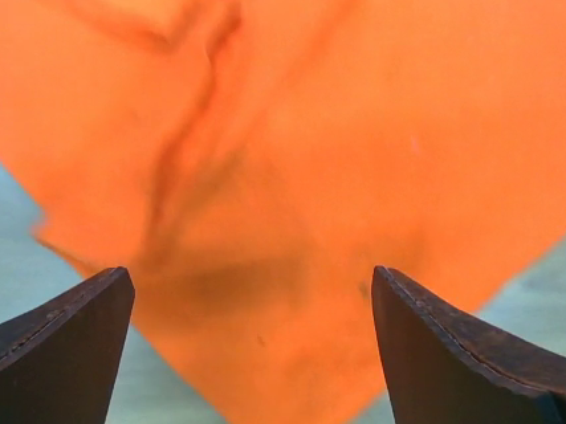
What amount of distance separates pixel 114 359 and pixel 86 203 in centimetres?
8.3

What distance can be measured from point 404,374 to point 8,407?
81 millimetres

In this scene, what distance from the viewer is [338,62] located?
20.7 centimetres

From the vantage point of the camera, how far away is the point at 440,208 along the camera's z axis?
219 millimetres

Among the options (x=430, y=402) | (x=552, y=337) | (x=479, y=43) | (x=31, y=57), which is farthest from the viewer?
(x=552, y=337)

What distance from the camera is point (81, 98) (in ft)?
0.641

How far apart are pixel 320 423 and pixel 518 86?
0.543 ft

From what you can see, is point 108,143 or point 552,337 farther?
point 552,337

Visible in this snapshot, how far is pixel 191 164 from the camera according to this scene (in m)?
0.203

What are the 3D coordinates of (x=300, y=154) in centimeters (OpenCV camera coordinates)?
(0.7, -2.3, 20.9)

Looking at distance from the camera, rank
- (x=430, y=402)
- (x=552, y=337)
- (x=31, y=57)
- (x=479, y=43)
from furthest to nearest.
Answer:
(x=552, y=337) → (x=479, y=43) → (x=31, y=57) → (x=430, y=402)

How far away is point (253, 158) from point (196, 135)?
0.024 m

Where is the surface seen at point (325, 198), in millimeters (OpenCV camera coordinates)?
(17, -6, 212)

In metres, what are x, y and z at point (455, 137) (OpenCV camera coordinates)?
(0.072, -0.031, 0.217)

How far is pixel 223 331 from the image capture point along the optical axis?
212mm

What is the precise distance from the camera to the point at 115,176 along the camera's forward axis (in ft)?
0.657

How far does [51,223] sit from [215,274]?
6.7cm

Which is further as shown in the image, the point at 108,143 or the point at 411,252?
the point at 411,252

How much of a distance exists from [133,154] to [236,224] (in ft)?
0.159

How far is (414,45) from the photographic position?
21.1cm

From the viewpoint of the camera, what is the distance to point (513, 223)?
8.87 inches

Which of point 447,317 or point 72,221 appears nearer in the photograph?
point 447,317

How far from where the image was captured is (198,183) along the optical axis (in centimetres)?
20.4
